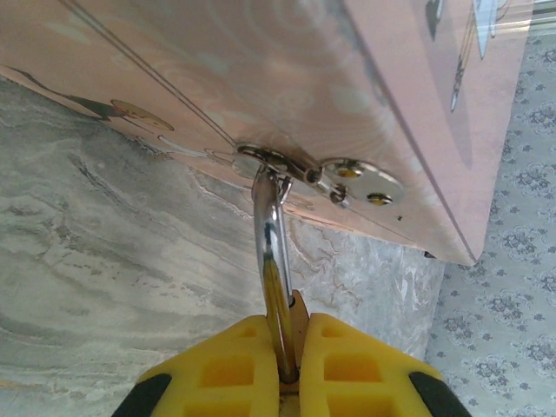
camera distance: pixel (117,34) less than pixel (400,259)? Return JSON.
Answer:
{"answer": true}
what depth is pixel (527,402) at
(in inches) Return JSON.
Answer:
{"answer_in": 22}
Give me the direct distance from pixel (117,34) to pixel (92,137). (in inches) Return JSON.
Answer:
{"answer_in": 2}
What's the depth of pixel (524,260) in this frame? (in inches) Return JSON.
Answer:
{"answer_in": 23}
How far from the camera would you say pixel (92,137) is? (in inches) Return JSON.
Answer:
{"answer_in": 4}
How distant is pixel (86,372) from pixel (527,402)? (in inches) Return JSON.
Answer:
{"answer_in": 27}
